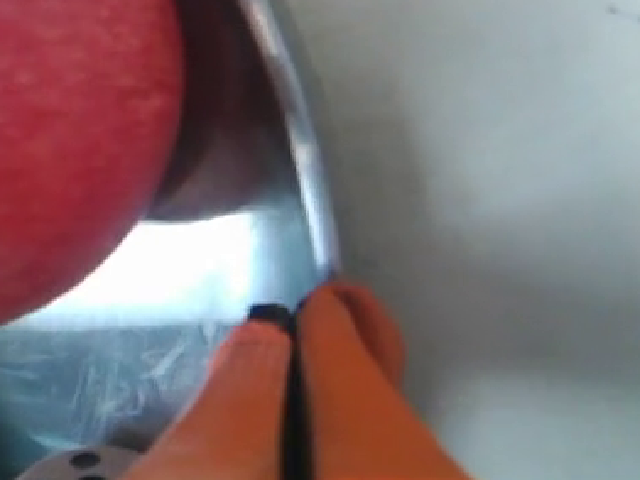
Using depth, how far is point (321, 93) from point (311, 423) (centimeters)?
Looks like 6.4 centimeters.

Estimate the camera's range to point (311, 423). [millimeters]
Maybe 88 millimeters.

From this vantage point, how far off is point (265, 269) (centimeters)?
I'd say 14.4 centimeters.

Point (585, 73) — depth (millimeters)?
Close to 122 millimeters.

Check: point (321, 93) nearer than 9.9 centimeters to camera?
No.

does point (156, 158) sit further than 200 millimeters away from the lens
No.

